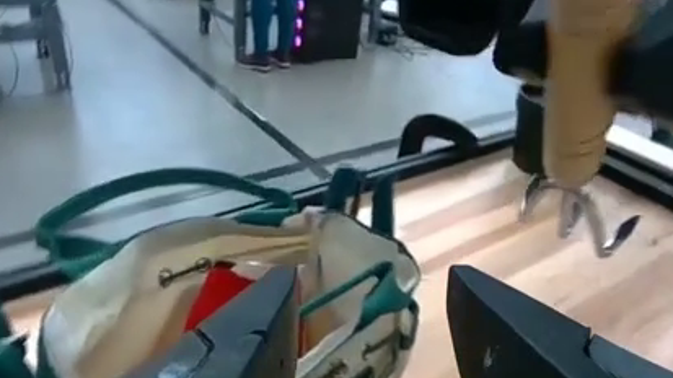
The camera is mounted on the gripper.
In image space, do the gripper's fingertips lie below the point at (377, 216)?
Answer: yes
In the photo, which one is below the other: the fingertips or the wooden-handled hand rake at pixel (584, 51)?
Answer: the fingertips
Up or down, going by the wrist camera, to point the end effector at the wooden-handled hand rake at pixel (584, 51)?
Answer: up
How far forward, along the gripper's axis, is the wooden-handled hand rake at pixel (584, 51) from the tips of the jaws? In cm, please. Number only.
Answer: 1.8
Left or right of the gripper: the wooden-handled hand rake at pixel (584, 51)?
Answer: right
